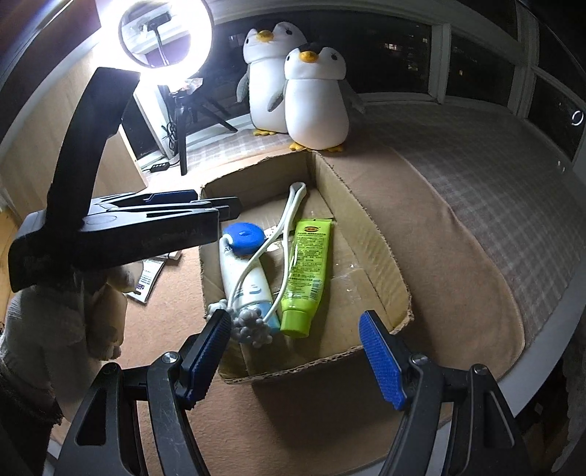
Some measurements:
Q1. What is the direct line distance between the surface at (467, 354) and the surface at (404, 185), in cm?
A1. Roughly 26.8 cm.

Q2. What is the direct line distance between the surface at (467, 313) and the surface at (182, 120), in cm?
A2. Roughly 60.5 cm.

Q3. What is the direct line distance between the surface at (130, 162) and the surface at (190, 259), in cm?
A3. Roughly 33.8 cm.

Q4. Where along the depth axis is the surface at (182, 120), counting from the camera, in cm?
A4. About 38.5 cm from the camera.

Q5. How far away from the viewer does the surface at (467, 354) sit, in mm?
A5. Its depth is about 174 mm.

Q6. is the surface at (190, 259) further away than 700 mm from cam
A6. No

